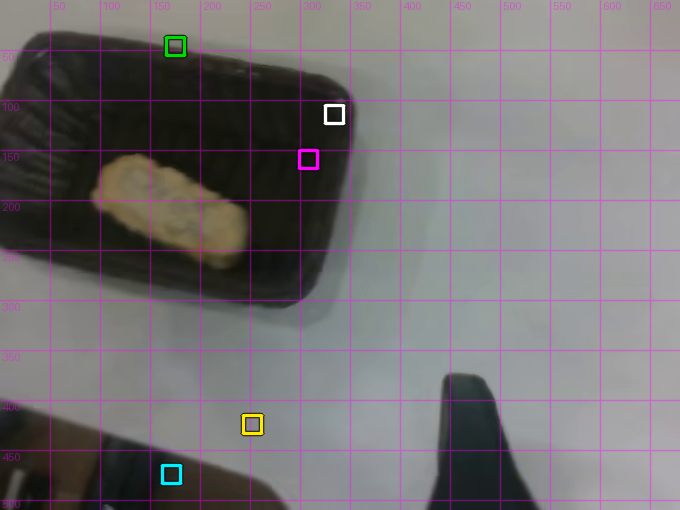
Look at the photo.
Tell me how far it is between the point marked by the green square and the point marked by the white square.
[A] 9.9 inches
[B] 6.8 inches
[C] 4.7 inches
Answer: [A]
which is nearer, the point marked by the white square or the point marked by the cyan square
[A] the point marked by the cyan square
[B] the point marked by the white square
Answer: [B]
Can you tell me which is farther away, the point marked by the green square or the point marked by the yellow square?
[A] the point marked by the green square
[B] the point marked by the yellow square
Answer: [A]
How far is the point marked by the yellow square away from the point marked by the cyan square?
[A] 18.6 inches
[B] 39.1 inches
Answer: [B]
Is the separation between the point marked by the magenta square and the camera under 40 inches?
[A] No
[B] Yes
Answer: [B]
